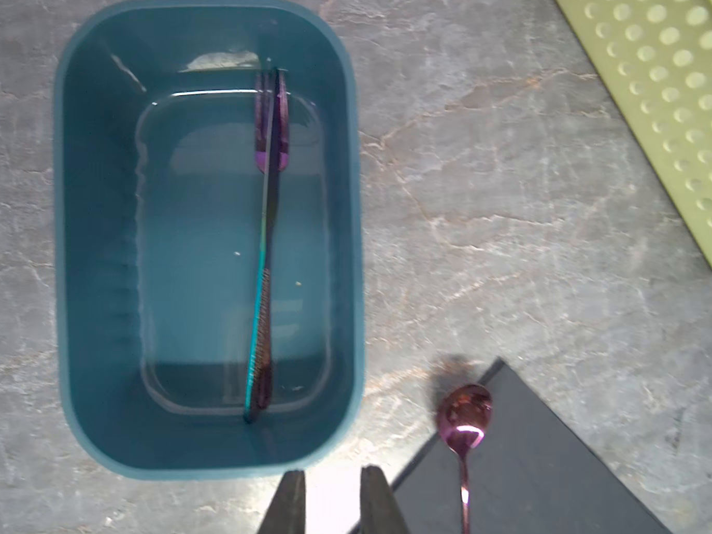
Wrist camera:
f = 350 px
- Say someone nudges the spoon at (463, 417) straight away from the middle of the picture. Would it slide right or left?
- right
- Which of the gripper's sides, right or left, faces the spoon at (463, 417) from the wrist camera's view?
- right
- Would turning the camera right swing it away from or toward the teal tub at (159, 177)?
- away from
